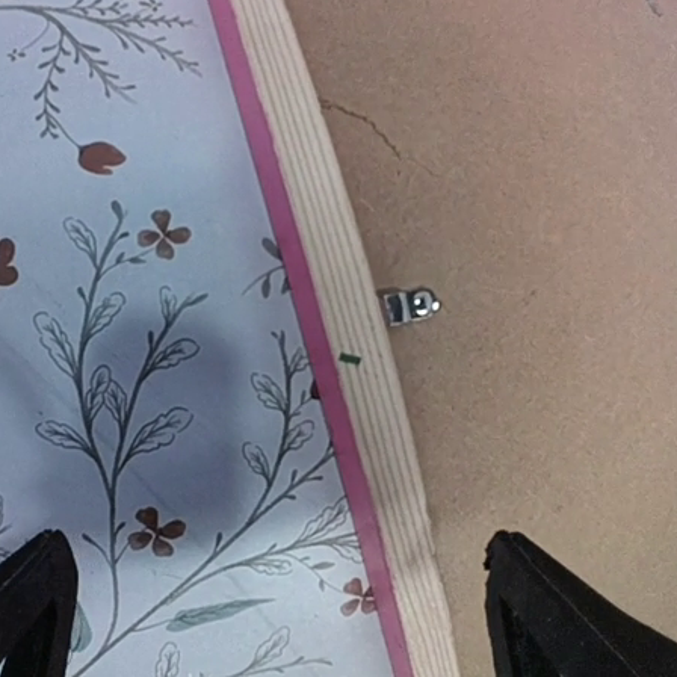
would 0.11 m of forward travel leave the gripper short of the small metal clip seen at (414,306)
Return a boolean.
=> false
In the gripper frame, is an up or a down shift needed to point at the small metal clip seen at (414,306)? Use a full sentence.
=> In the gripper's own frame, the vertical direction toward the small metal clip seen at (414,306) is up.
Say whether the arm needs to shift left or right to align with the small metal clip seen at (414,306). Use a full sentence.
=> To line up with the small metal clip seen at (414,306), the gripper must shift right.
